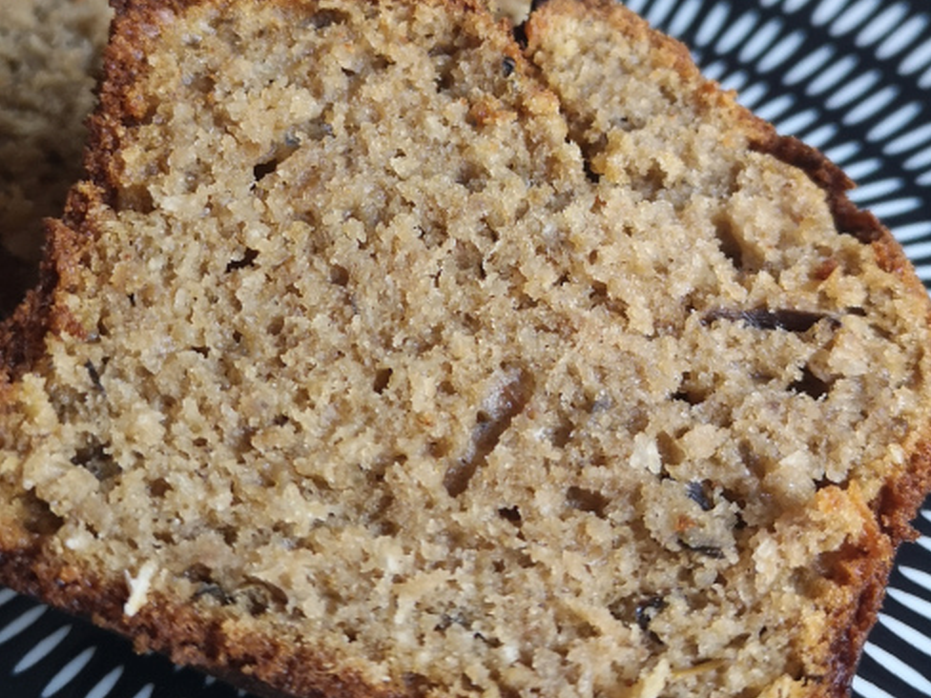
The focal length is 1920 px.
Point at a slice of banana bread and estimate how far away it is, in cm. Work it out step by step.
Position in the image: (470, 397)
Edges: (56, 225), (884, 576)
Apparent span = sqrt((884 - 56)^2 + (576 - 225)^2) = 899 px
Real span: about 9.3 cm
Depth = focal length * real span / apparent span = 1920 * 9.3 / 899 = 19.9 cm
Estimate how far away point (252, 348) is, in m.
0.201
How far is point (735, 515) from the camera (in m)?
0.195
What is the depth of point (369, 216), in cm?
20.8
